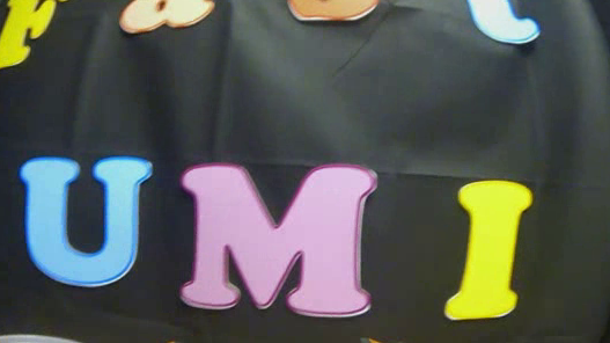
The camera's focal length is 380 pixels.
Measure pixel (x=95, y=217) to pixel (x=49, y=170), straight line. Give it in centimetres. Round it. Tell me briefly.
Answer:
10 cm or so.
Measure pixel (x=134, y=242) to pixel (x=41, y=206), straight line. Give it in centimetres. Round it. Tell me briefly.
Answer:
16 cm or so.
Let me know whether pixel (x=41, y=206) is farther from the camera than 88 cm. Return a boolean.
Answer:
false
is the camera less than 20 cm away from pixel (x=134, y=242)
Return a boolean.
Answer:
false
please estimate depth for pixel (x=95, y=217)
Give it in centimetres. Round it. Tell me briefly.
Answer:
Maybe 42 cm.
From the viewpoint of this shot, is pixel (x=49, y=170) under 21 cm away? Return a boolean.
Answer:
false
